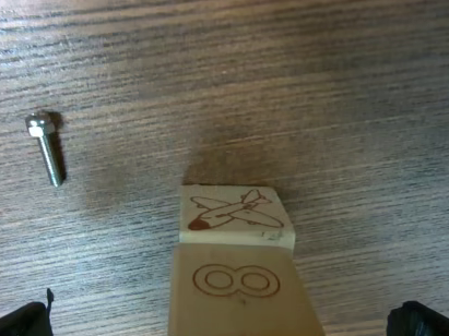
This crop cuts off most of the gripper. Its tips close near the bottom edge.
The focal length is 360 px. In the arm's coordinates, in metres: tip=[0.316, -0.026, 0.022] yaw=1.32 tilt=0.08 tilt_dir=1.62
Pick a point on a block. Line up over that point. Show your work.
Block: at (232, 215)
Where the gripper would land: (216, 247)
Error right in the image ≈ 0.003 m
Error up in the image ≈ 0.025 m
Image right, in the arm's axes = (cos(yaw), sin(yaw)) = (cos(1.32), sin(1.32)) = (0.248, 0.969)
Image up, in the arm's axes = (-sin(yaw), cos(yaw)) = (-0.969, 0.248)
Move = error right × image right + error up × image up = 0.003 × (0.248, 0.969) + 0.025 × (-0.969, 0.248) = (-0.023, 0.009) m
Goal = tip + move = (0.316, -0.026) + (-0.023, 0.009) = (0.293, -0.017) m
Distance to move = √((-0.023)² + 0.009²) = 0.025 m
Lined up before moving (within 0.02 m)? 0.025 ≥ 0.02, so no
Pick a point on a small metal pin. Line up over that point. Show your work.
Small metal pin: at (40, 124)
Where the gripper would land: (216, 247)
Error right in the image ≈ -0.049 m
Error up in the image ≈ 0.047 m
Image right, in the arm's axes = (cos(yaw), sin(yaw)) = (cos(1.32), sin(1.32)) = (0.248, 0.969)
Image up, in the arm's axes = (-sin(yaw), cos(yaw)) = (-0.969, 0.248)
Move = error right × image right + error up × image up = -0.049 × (0.248, 0.969) + 0.047 × (-0.969, 0.248) = (-0.058, -0.036) m
Goal = tip + move = (0.316, -0.026) + (-0.058, -0.036) = (0.258, -0.062) m
Distance to move = √((-0.058)² + (-0.036)²) = 0.068 m
Lined up before moving (within 0.02 m)? 0.068 ≥ 0.02, so no
